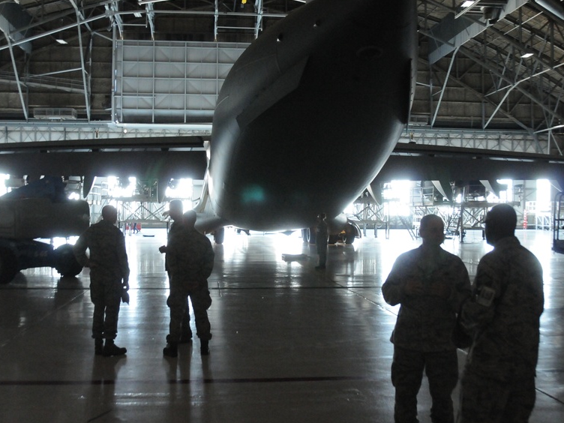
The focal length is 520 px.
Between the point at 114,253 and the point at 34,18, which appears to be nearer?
the point at 114,253

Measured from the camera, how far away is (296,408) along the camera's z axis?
13.1 feet

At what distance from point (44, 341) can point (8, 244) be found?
5732 mm

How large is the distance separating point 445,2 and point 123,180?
85.0ft

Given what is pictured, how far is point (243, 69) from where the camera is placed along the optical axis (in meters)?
6.60

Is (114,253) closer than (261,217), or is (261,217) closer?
(114,253)

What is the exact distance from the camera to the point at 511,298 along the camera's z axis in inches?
111

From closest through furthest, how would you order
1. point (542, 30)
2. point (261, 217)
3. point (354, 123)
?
point (354, 123)
point (261, 217)
point (542, 30)

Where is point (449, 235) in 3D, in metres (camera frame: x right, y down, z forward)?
(10.11, 1.47, 31.90)

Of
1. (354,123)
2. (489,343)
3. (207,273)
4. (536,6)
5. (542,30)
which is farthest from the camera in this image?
(542,30)

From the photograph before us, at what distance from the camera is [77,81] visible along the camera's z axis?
120 ft

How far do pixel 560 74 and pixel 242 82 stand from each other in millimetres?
29344

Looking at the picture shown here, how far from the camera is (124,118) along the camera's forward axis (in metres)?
35.4

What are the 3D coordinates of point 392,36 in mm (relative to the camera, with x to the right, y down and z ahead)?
(1136, -1802, 5420)

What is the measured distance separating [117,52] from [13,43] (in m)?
7.10

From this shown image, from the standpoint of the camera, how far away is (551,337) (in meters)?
6.43

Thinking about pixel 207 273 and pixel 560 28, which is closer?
pixel 207 273

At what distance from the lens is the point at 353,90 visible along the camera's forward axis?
6043 mm

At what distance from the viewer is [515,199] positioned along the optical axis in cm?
4775

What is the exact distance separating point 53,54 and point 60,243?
1683 centimetres

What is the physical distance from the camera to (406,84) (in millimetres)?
6059

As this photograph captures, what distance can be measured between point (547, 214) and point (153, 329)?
45250mm

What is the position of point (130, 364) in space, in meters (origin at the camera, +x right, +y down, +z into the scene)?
(-1.48, 1.50, 5.11)
